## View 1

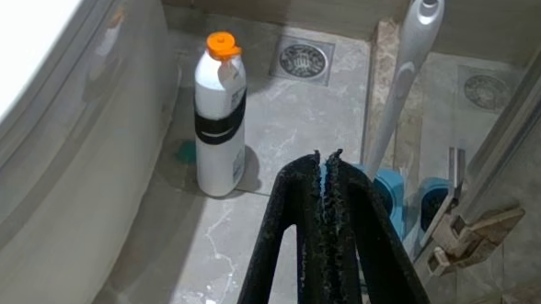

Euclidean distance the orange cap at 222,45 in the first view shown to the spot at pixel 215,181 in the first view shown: 20.9 cm.
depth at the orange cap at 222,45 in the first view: 60.1 cm.
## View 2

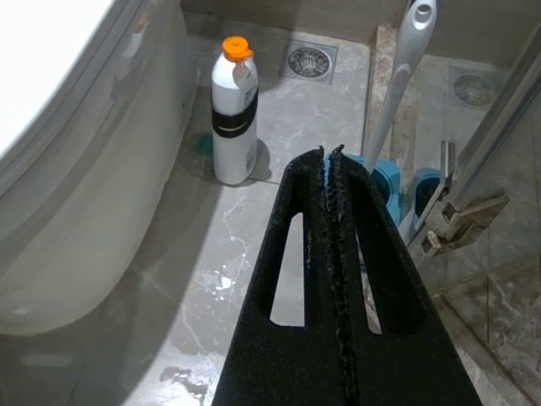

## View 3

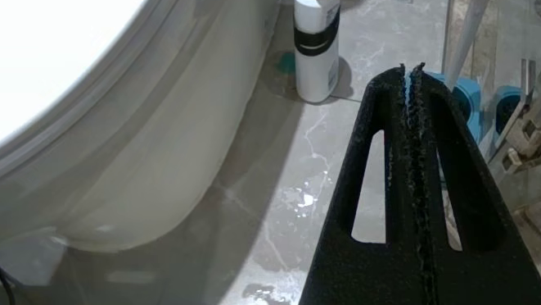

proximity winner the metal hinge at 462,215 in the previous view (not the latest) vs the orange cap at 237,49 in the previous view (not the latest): The metal hinge.
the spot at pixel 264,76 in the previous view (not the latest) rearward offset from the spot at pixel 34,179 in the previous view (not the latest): 53.9 cm.
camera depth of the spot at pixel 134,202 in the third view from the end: 78.3 cm.
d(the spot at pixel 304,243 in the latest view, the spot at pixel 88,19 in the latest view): 43.2 cm.
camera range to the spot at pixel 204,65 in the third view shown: 61.7 cm.
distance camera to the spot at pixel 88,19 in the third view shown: 35.7 cm.
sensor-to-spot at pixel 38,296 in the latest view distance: 72.6 cm.
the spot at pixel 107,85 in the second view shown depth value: 40.7 cm.
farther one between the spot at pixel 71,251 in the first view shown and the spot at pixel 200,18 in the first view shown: The spot at pixel 200,18 in the first view shown.
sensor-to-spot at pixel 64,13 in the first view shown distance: 39.3 cm.
